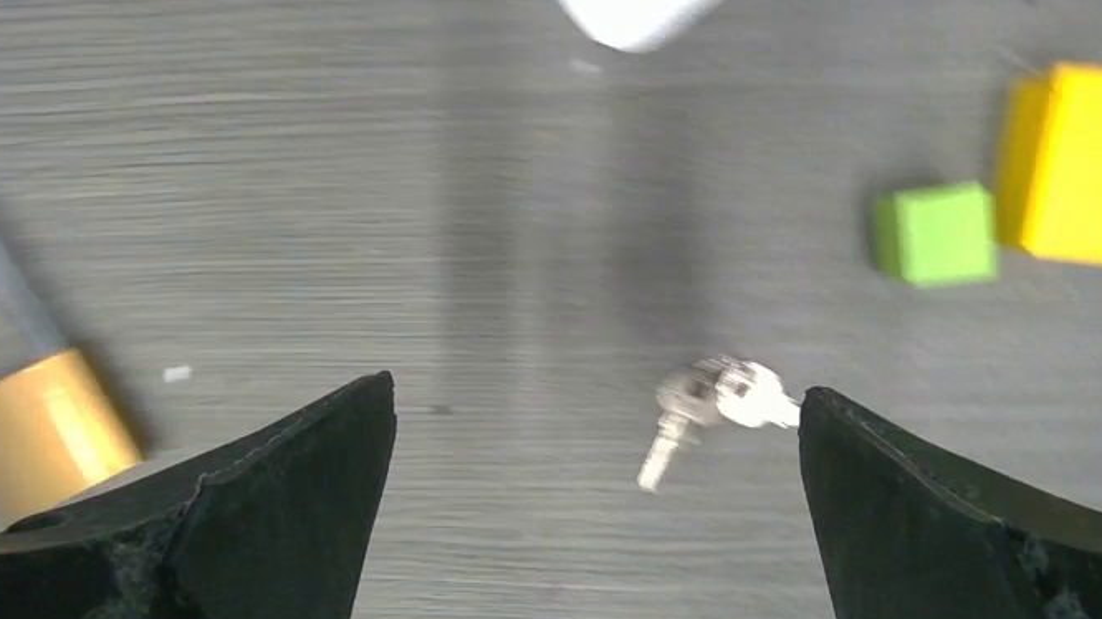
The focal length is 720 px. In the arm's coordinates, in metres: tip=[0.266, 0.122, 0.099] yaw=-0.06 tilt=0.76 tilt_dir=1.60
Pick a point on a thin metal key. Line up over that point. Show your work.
Thin metal key: pixel (689, 386)
Where the gripper would land: (617, 335)
Gap right in the picture ≈ 0.024 m
Gap up in the picture ≈ -0.018 m
Picture right, in the arm's axes = (cos(yaw), sin(yaw)) = (cos(-0.06), sin(-0.06)) = (0.998, -0.060)
Picture up, in the arm's axes = (-sin(yaw), cos(yaw)) = (0.060, 0.998)
Move = gap right · picture right + gap up · picture up = 0.024 · (0.998, -0.060) + (-0.018) · (0.060, 0.998) = (0.023, -0.019) m
Goal = tip + move = (0.266, 0.122) + (0.023, -0.019) = (0.289, 0.103) m
Distance to move = √(0.023² + (-0.019)²) = 0.030 m
Lined up to begin with (within 0.02 m)? 0.030 ≥ 0.02, so no
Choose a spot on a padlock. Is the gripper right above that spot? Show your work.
Padlock: pixel (35, 431)
Where the gripper would land: (617, 335)
Gap right in the picture ≈ -0.191 m
Gap up in the picture ≈ -0.033 m
Picture right, in the arm's axes = (cos(yaw), sin(yaw)) = (cos(-0.06), sin(-0.06)) = (0.998, -0.060)
Picture up, in the arm's axes = (-sin(yaw), cos(yaw)) = (0.060, 0.998)
Move = gap right · picture right + gap up · picture up = -0.191 · (0.998, -0.060) + (-0.033) · (0.060, 0.998) = (-0.193, -0.021) m
Goal = tip + move = (0.266, 0.122) + (-0.193, -0.021) = (0.073, 0.101) m
Distance to move = √((-0.193)² + (-0.021)²) = 0.194 m
Lined up (within 0.02 m)? 0.194 ≥ 0.02, so no
